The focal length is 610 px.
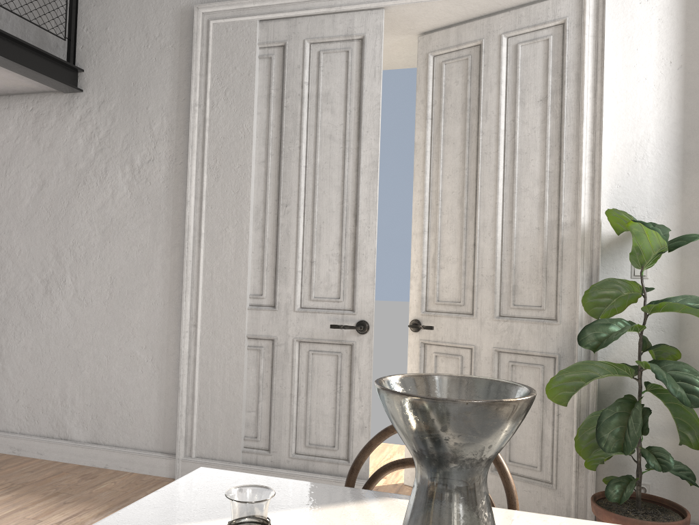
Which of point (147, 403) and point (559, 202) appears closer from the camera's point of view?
point (559, 202)

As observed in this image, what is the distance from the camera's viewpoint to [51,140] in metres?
4.12

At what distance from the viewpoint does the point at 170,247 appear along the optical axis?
381 cm

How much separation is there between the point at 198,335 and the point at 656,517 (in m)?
2.59

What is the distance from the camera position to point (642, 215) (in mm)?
3023

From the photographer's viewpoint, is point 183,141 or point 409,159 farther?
point 409,159

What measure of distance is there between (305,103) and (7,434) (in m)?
2.99

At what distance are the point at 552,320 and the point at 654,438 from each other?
2.41 feet

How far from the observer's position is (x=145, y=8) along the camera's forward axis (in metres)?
3.93

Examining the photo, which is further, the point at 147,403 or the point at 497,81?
the point at 147,403

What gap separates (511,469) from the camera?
10.9ft

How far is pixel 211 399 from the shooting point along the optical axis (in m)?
3.69

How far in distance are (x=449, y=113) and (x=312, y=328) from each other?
1537 mm

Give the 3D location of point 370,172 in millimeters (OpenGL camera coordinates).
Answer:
(119, 544, -3468)

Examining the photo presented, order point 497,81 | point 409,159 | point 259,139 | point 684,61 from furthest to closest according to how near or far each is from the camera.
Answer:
point 409,159
point 259,139
point 497,81
point 684,61

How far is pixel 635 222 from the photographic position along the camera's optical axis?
2494 millimetres

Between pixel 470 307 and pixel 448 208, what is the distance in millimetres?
610

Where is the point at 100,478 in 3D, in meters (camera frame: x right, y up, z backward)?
(-1.51, -1.28, -3.66)

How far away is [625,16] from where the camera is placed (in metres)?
3.08

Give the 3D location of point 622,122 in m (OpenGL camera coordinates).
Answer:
(1.38, 0.74, -3.06)

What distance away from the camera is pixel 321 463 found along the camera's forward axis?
3492 millimetres

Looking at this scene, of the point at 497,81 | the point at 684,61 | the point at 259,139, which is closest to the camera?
the point at 684,61

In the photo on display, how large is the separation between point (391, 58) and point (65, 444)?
3409 millimetres
